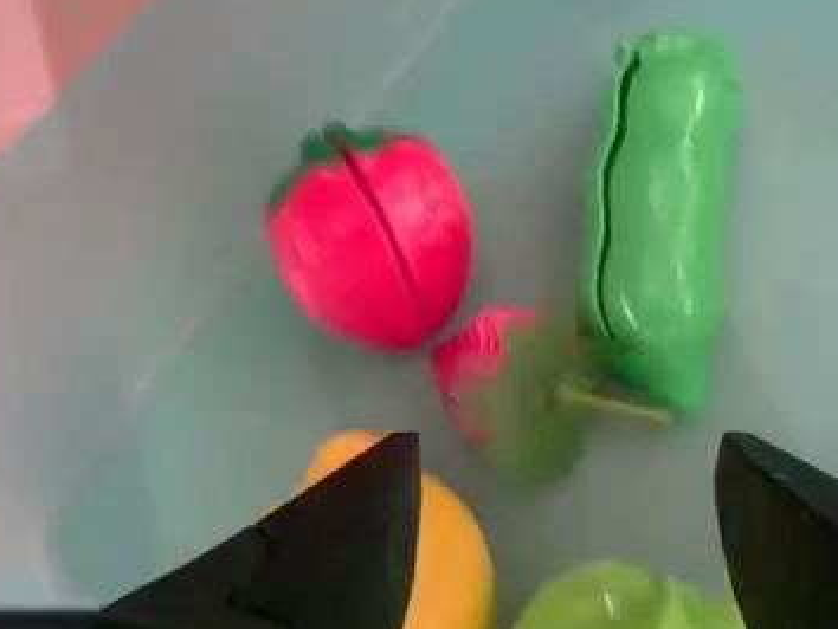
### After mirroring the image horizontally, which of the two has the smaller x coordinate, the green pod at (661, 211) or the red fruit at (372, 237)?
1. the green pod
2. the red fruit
1.

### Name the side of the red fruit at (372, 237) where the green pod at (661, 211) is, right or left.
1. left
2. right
2.

